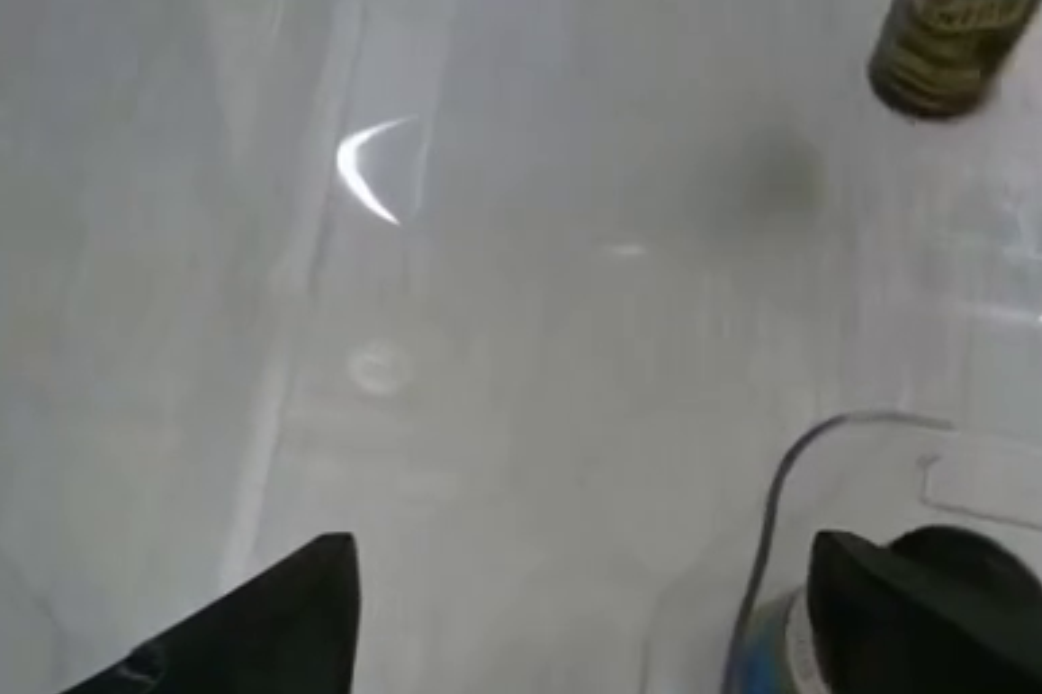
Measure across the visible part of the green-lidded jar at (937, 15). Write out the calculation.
True span: about 4.4 cm
Edge pixels: (894, 1), (1017, 42)
Apparent span = sqrt((1017 - 894)^2 + (42 - 1)^2) = 130 px
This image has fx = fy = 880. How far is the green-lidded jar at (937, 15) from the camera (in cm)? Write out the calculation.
Distance from the camera = focal length * true span / apparent span = 880 * 4.4 / 130 = 29.8 cm
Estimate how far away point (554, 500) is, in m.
0.29
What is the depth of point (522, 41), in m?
0.37
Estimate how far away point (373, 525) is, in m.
0.28
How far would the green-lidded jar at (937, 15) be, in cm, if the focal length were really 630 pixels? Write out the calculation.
Distance from the camera = focal length * true span / apparent span = 630 * 4.4 / 130 = 21.3 cm
